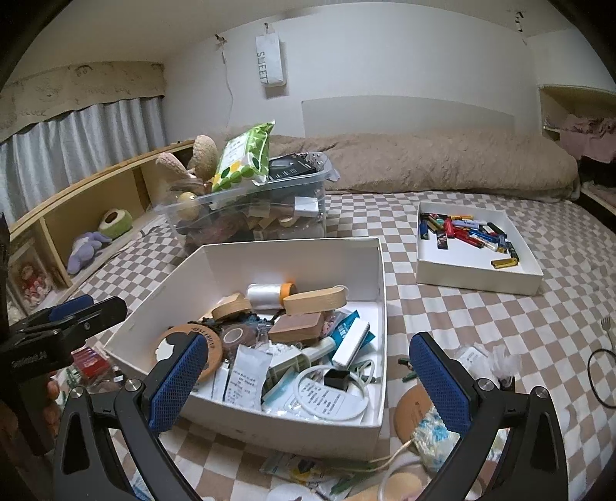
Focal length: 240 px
Q1. Camera distance of the spot at (176, 116), in millimeters?
A1. 1077

Q2. Depth check: is the spot at (317, 185) in front of the spot at (354, 143) from the camera's point of view?
A2. Yes

Q3. nearer the camera? the spot at (388, 270) or the spot at (285, 299)
A3. spot at (285, 299)

Q4. Depth reading at the spot at (316, 342), in millimeters?
A4. 287

Q5. Depth reading at the spot at (440, 127), in millimeters?
A5. 897

